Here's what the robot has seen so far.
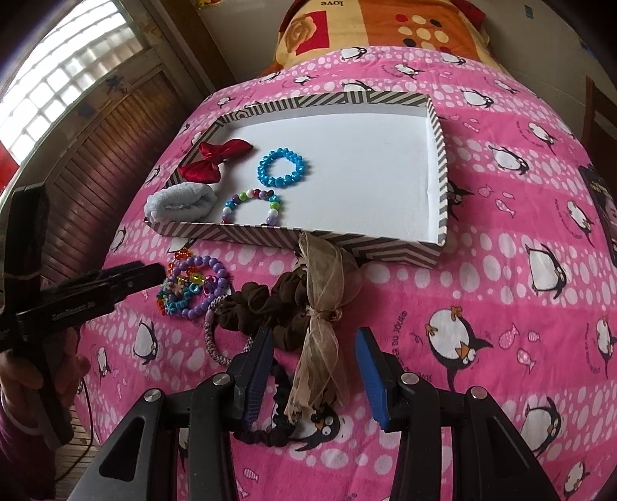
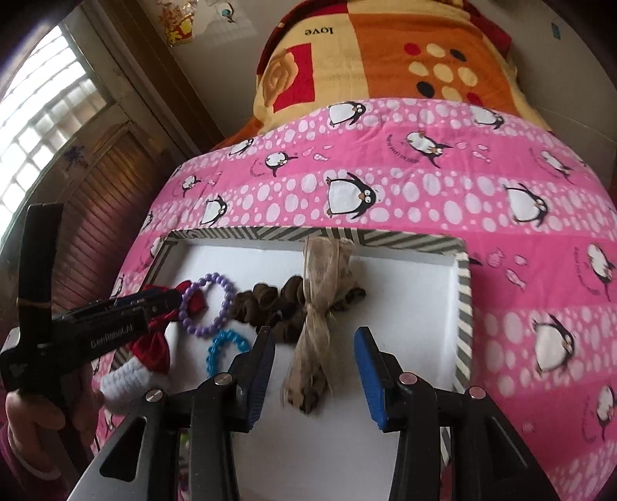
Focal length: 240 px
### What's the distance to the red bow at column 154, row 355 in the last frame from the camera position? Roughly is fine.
19 centimetres

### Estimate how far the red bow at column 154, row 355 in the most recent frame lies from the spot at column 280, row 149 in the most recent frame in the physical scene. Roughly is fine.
31 centimetres

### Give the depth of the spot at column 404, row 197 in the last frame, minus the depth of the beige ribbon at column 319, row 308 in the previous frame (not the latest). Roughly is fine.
7 centimetres

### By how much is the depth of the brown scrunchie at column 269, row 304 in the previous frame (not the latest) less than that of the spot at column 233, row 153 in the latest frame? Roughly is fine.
19 centimetres

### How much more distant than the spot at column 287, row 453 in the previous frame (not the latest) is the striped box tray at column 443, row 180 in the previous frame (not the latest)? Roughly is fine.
2 centimetres

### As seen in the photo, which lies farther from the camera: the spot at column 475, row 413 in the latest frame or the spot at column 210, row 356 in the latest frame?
the spot at column 210, row 356 in the latest frame

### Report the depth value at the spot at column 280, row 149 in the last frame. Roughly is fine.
31 centimetres

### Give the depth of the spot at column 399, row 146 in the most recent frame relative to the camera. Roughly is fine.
23 centimetres

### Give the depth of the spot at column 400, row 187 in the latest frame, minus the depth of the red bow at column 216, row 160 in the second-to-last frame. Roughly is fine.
-5 centimetres

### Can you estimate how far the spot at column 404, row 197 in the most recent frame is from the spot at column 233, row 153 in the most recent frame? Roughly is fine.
30 centimetres

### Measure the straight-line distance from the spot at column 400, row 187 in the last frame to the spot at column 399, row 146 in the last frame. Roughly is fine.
6 centimetres

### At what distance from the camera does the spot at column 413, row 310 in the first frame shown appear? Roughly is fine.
16 centimetres

